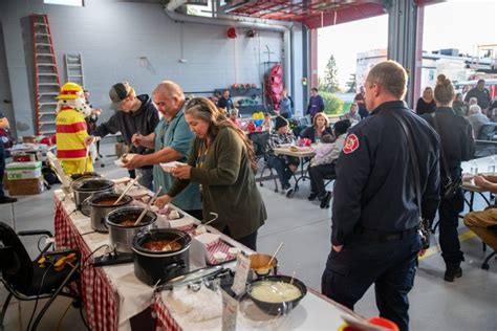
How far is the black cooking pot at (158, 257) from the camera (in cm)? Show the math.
Edges: (132, 255), (189, 255)
Physical span: about 20.1 cm
Span in pixels = 189 - 132 = 57 px
Focal length: about 380 px
Distance from the camera = focal length * physical span / span in pixels = 380 * 20.1 / 57 = 134.0 cm
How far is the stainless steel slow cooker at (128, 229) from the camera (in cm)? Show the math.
Edges: (105, 219), (156, 219)
Physical span: about 21.7 cm
Span in pixels = 156 - 105 = 51 px
Distance from the camera = focal length * physical span / span in pixels = 380 * 21.7 / 51 = 161.7 cm
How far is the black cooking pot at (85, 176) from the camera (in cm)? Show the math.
Edges: (70, 178), (99, 174)
Physical span: about 21.2 cm
Span in pixels = sqrt((99 - 70)^2 + (178 - 174)^2) = 29 px
Distance from the camera = focal length * physical span / span in pixels = 380 * 21.2 / 29 = 277.8 cm
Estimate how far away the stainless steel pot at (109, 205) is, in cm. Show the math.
Edges: (88, 201), (132, 201)
Physical span: about 22.4 cm
Span in pixels = 132 - 88 = 44 px
Distance from the camera = focal length * physical span / span in pixels = 380 * 22.4 / 44 = 193.5 cm
